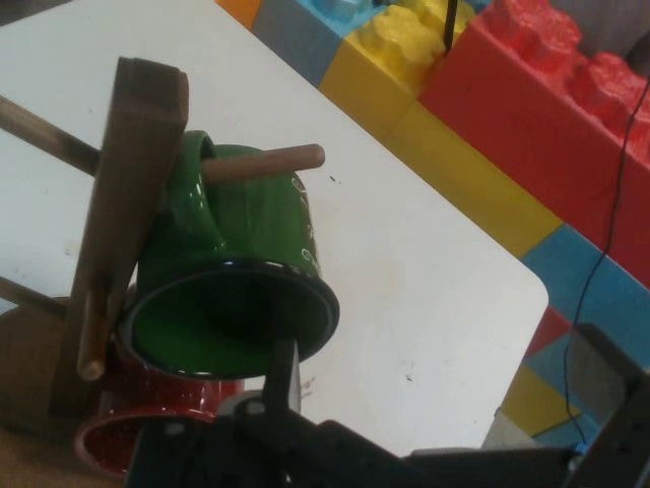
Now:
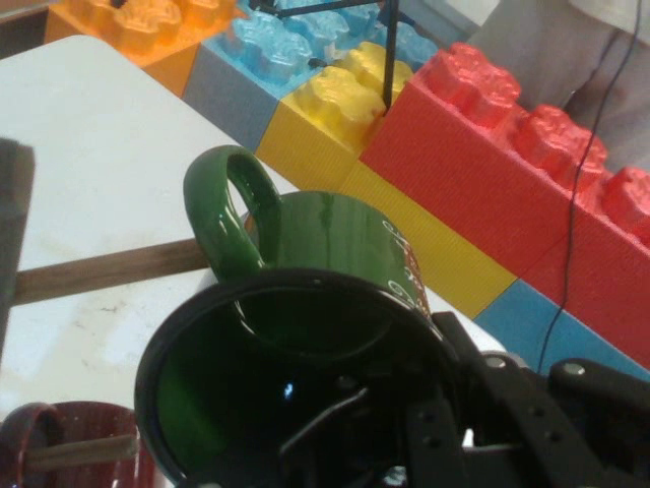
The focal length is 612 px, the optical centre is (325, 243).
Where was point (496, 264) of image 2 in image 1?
[543, 208]
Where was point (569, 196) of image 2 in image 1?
[620, 144]
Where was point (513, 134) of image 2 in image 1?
[570, 80]
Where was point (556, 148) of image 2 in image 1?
[611, 96]
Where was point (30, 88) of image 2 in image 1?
[123, 22]
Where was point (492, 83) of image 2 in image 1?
[552, 28]
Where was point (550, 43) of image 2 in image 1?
out of view
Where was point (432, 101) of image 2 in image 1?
[492, 44]
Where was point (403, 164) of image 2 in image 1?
[460, 106]
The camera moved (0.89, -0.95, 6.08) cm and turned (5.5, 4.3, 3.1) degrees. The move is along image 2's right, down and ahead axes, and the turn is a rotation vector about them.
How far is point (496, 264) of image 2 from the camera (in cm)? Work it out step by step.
In image 1: (543, 208)
Lens distortion: small
Corrected for the turn = (543, 208) rotated by (-5.5, -4.3, -3.1) degrees = (492, 257)
Disparity in y = 257 - 264 = -7 px, too small to triangulate
Depth by eye ≈ 91.7 cm
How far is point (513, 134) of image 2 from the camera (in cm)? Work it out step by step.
In image 1: (570, 80)
Lens distortion: small
Corrected for the turn = (570, 80) rotated by (-5.5, -4.3, -3.1) degrees = (507, 134)
Disparity in x = 507 - 513 = -6 px, too small to triangulate
Depth by eye ≈ 86.0 cm
